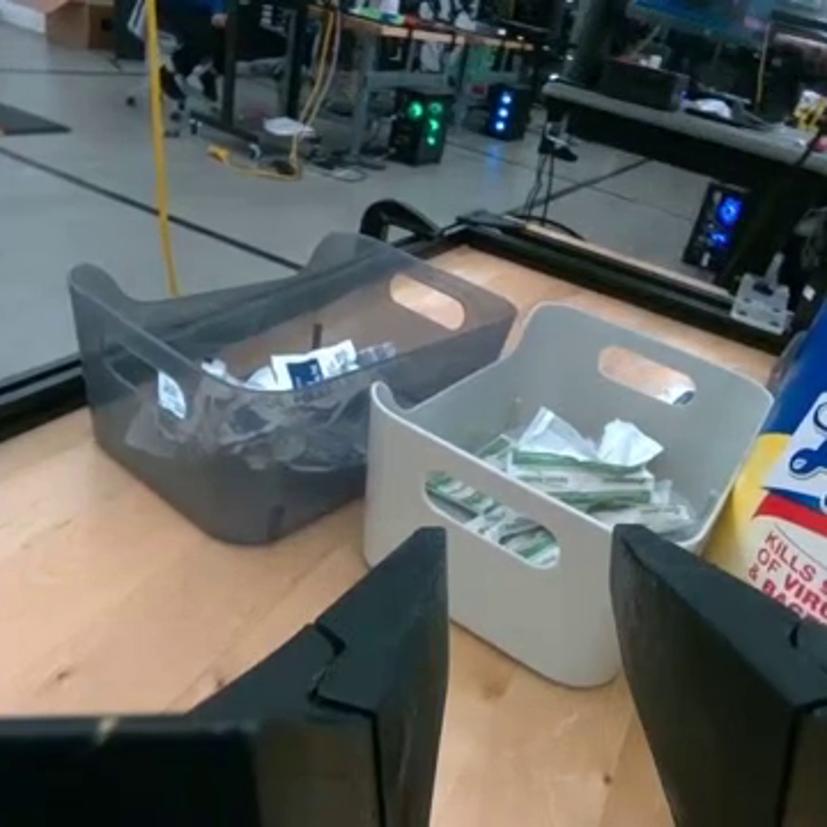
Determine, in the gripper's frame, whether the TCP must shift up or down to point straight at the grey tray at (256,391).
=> down
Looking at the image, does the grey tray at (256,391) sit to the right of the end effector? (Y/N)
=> N
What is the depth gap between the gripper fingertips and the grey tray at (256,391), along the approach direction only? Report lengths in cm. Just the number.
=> 16.7
